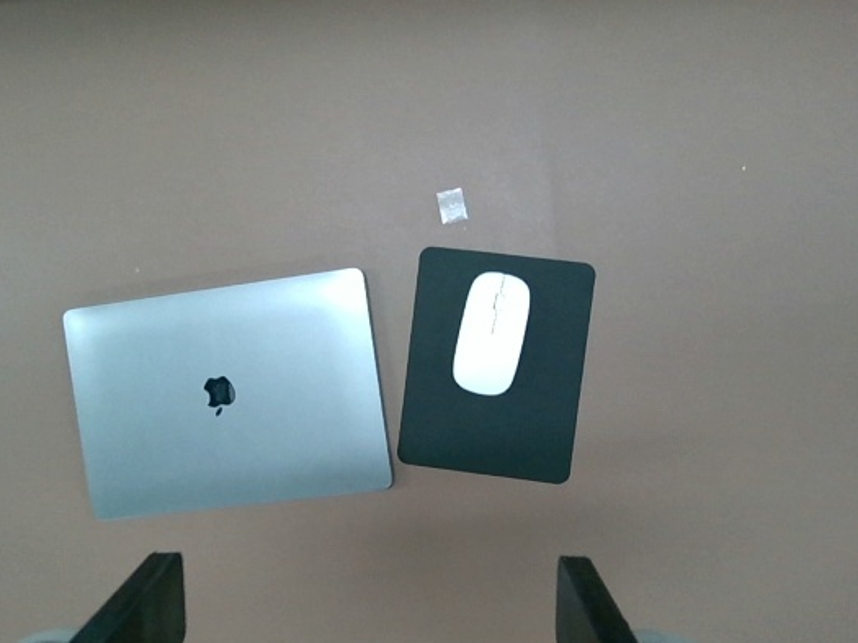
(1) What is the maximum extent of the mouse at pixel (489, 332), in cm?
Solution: 11.2 centimetres.
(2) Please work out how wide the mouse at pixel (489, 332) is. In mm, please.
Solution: 59 millimetres.
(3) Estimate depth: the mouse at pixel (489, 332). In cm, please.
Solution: 58.7 centimetres.
